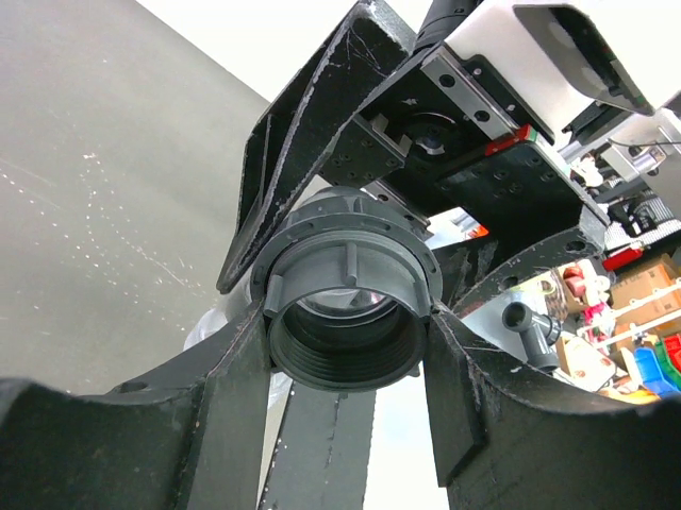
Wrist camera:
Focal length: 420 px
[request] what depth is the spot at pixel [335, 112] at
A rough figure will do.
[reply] 14cm.
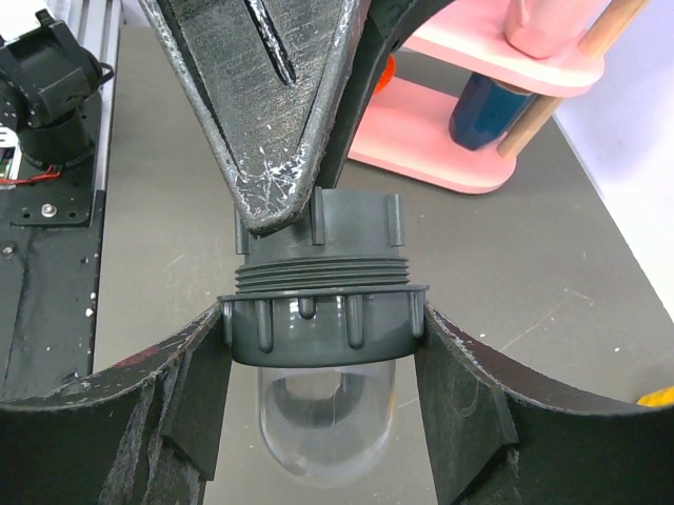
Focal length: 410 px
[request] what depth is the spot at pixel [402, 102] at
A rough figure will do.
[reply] 61cm.
